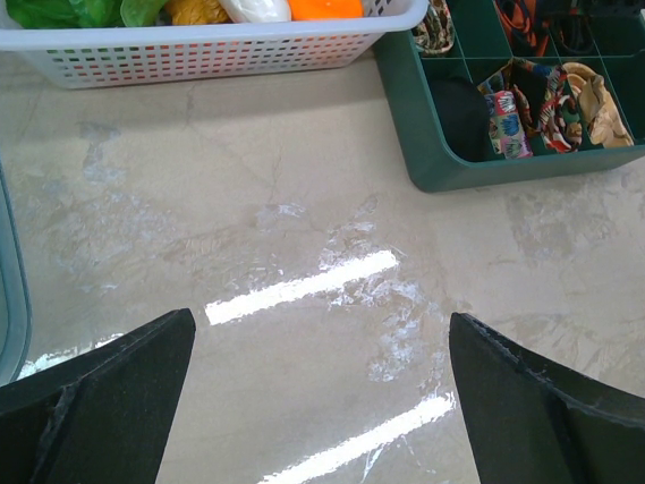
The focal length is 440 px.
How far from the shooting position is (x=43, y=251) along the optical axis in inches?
13.64

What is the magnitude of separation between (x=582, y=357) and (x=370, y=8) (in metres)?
0.41

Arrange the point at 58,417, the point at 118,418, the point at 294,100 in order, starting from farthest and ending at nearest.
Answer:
1. the point at 294,100
2. the point at 118,418
3. the point at 58,417

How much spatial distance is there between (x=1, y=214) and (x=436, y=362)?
1.230 feet

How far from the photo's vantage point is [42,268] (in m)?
0.34

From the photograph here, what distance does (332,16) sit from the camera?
405mm

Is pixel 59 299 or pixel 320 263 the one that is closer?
pixel 59 299

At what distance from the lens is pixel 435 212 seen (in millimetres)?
439

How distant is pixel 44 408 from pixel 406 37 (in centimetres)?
39.8

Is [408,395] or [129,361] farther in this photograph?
[408,395]

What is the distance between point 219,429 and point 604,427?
32.6 cm

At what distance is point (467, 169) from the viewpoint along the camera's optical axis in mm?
363

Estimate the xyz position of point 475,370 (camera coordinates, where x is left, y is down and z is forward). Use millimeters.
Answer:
(-42, 35, 118)

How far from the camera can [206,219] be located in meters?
0.38

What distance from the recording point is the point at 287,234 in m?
0.40

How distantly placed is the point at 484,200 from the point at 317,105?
7.79 inches

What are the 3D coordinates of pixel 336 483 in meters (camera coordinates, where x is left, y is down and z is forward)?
(-0.011, 0.193, 0.348)

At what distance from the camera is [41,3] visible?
333 mm

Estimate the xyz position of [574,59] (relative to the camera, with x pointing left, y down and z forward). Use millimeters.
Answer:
(-269, -196, 459)

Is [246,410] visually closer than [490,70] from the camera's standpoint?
Yes

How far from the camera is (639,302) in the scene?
0.47 m

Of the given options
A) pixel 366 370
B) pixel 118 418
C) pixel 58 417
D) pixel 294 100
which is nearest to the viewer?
pixel 58 417

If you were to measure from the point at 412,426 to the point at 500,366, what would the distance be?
1.006 ft
